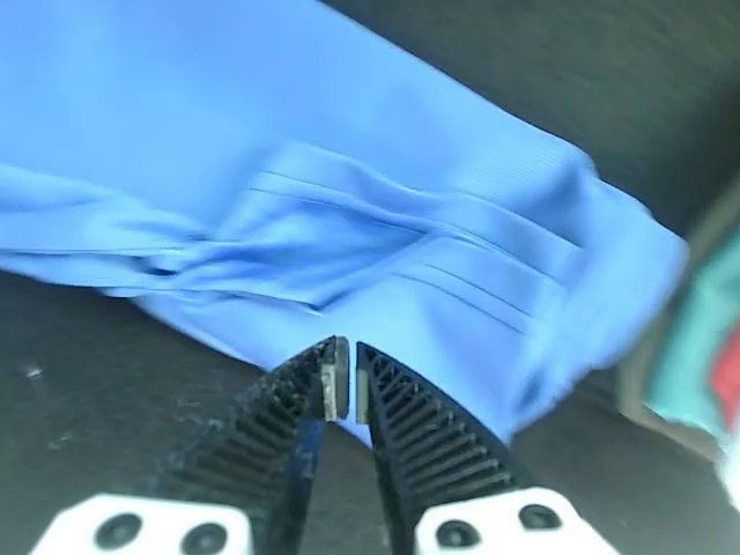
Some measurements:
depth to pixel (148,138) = 7.3 inches
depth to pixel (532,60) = 7.0 inches
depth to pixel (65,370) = 8.4 inches
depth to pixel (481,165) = 6.9 inches
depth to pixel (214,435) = 3.7 inches
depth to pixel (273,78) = 7.1 inches
